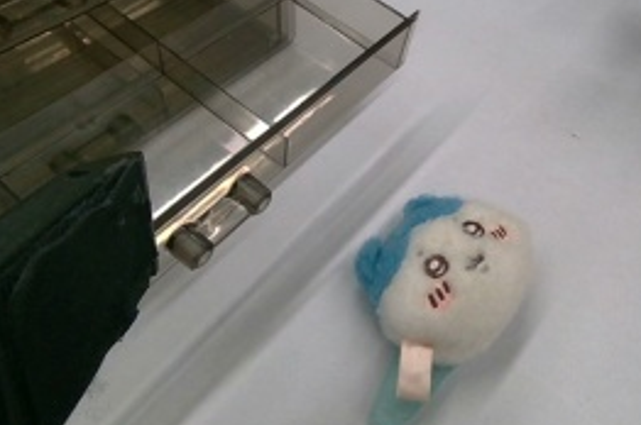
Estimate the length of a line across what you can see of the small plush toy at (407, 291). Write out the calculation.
Actual span: about 5.1 cm
Edge pixels: (362, 249), (473, 353)
Span in the image = sqrt((473 - 362)^2 + (353 - 249)^2) = 152 px
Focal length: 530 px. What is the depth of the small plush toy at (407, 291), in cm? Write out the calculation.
Distance = focal length * actual span / span in the image = 530 * 5.1 / 152 = 17.8 cm
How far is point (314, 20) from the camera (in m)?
0.296
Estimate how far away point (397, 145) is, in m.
0.250
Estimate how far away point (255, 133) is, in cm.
24.4
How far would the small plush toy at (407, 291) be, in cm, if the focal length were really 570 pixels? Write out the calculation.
Distance = focal length * actual span / span in the image = 570 * 5.1 / 152 = 19.1 cm
